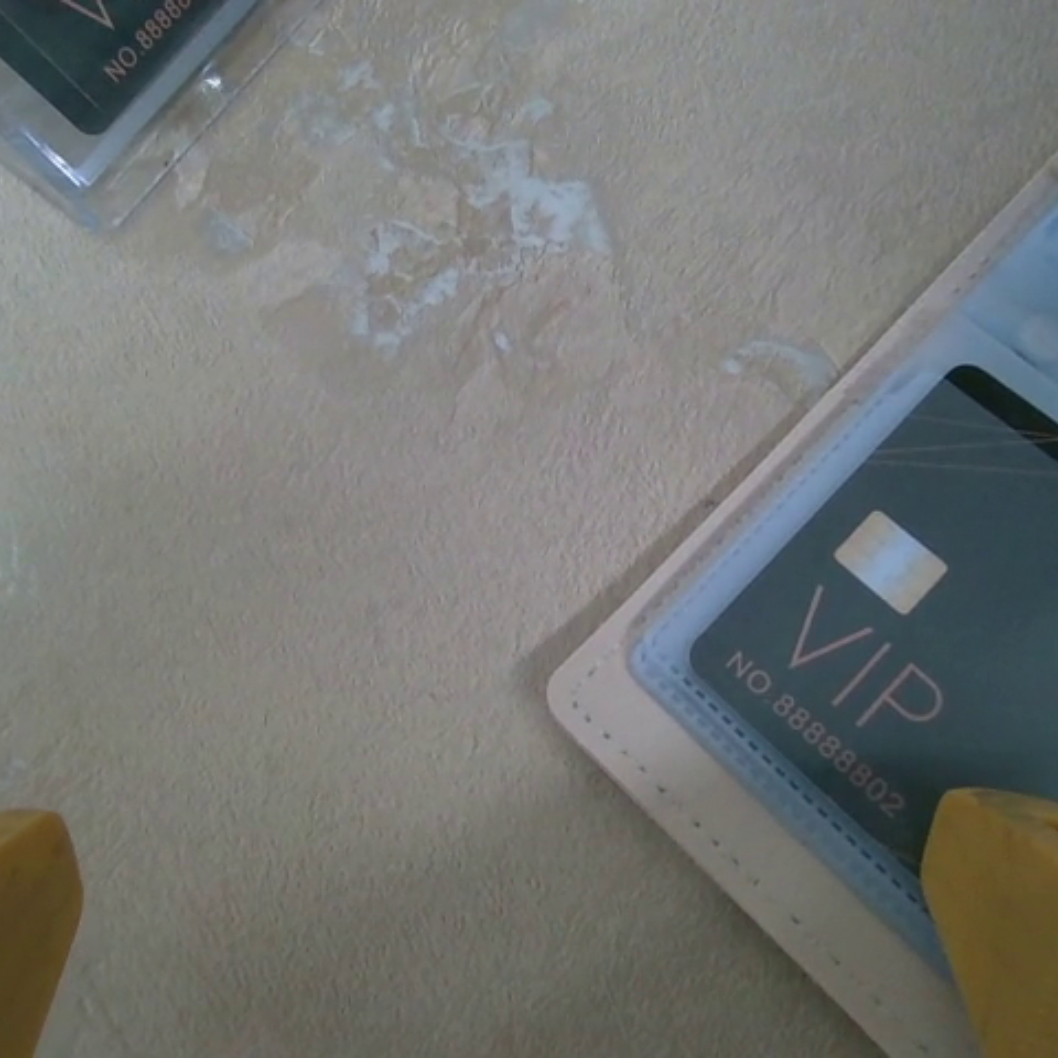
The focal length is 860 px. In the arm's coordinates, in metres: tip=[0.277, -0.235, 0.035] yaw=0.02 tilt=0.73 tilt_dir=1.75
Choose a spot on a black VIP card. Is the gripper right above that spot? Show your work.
Black VIP card: at (981, 616)
Spot straight below the gripper: (513, 823)
Offset right in the picture ~ 0.060 m
Offset up in the picture ~ 0.026 m
Picture right, in the arm's axes = (cos(yaw), sin(yaw)) = (cos(0.02), sin(0.02)) = (1.000, 0.020)
Picture up, in the arm's axes = (-sin(yaw), cos(yaw)) = (-0.020, 1.000)
Move = offset right * picture right + offset up * picture up = 0.060 * (1.000, 0.020) + 0.026 * (-0.020, 1.000) = (0.059, 0.027) m
Target = tip + move = (0.277, -0.235) + (0.059, 0.027) = (0.336, -0.208) m
Length of the move = sqrt(0.059**2 + 0.027**2) = 0.065 m
Lined up (within 0.02 m)? 0.065 >= 0.02, so no
